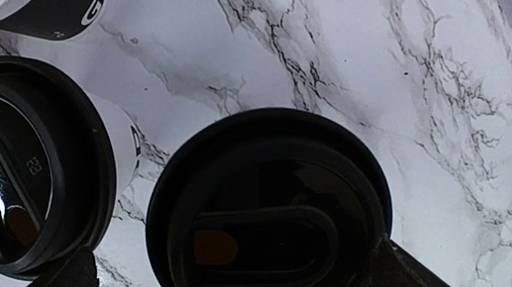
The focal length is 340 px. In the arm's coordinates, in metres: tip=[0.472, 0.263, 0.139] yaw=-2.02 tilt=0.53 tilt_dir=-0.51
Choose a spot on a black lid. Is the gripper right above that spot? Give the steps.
Black lid: at (269, 218)
Spot straight below the gripper: (234, 260)
Offset right in the image ~ 0.011 m
Offset up in the image ~ 0.014 m
Image right, in the arm's axes = (cos(yaw), sin(yaw)) = (cos(-2.02), sin(-2.02)) = (-0.434, -0.901)
Image up, in the arm's axes = (-sin(yaw), cos(yaw)) = (0.901, -0.434)
Move = offset right * image right + offset up * image up = 0.011 * (-0.434, -0.901) + 0.014 * (0.901, -0.434) = (0.008, -0.016) m
Goal = tip + move = (0.472, 0.263) + (0.008, -0.016) = (0.480, 0.247) m
Length of the move = sqrt(0.008**2 + (-0.016)**2) = 0.018 m
Lined up (within 0.02 m)? 0.018 < 0.02, so yes
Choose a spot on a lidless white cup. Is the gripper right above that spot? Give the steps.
Lidless white cup: at (55, 3)
Spot straight below the gripper: (234, 260)
Offset right in the image ~ -0.085 m
Offset up in the image ~ 0.101 m
Image right, in the arm's axes = (cos(yaw), sin(yaw)) = (cos(-2.02), sin(-2.02)) = (-0.434, -0.901)
Image up, in the arm's axes = (-sin(yaw), cos(yaw)) = (0.901, -0.434)
Move = offset right * image right + offset up * image up = -0.085 * (-0.434, -0.901) + 0.101 * (0.901, -0.434) = (0.128, 0.033) m
Goal = tip + move = (0.472, 0.263) + (0.128, 0.033) = (0.600, 0.296) m
Length of the move = sqrt(0.128**2 + 0.033**2) = 0.132 m
Lined up (within 0.02 m)? 0.132 >= 0.02, so no
